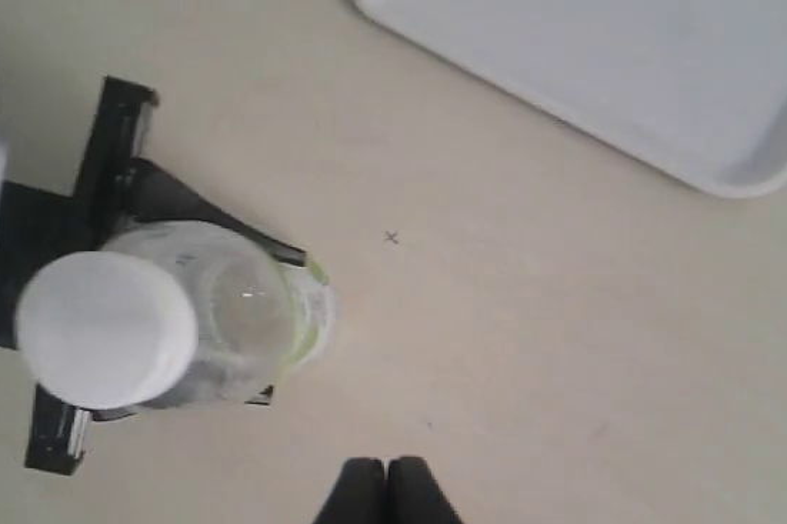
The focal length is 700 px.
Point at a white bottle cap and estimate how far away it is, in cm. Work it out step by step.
Position in the image: (106, 321)
Edge pixels: (106, 253), (106, 409)
Size in pixels = 409 − 253 = 156 px
Actual size ≈ 4.0 cm
Depth = focal length × actual size ÷ size in pixels = 700 × 4.0 ÷ 156 = 17.9 cm
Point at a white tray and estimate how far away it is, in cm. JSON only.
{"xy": [716, 92], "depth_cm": 37.2}
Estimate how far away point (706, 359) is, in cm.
36.1
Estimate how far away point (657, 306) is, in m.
0.37
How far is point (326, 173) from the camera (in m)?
0.41
